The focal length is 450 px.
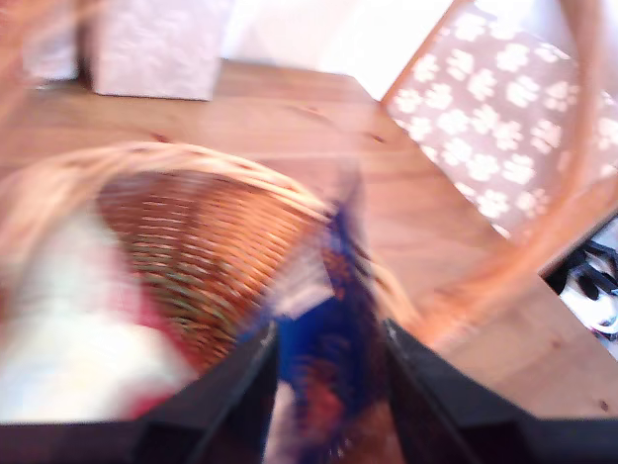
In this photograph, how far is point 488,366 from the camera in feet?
1.19

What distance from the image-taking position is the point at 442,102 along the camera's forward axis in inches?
22.49

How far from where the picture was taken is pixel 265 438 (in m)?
0.11

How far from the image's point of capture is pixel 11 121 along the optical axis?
1.163 ft

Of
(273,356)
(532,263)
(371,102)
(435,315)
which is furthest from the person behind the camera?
(371,102)

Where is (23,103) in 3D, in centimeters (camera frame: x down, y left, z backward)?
(-10.6, 23.5, -37.3)

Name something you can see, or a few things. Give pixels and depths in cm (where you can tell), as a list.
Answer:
- basket (199, 250): 25.7 cm
- blue bag (327, 360)

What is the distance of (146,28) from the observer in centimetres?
39.4

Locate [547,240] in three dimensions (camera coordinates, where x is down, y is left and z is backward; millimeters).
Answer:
(10, -258, -483)

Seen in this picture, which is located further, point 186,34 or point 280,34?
point 280,34

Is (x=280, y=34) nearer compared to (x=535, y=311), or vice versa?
(x=535, y=311)

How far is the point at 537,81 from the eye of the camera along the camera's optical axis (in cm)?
48.4

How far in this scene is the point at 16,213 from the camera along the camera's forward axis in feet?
0.53

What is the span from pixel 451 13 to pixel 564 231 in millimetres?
295

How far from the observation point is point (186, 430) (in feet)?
0.23

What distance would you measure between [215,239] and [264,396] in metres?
0.15

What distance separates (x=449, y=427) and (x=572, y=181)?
463 mm

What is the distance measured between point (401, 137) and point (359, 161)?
0.12 metres
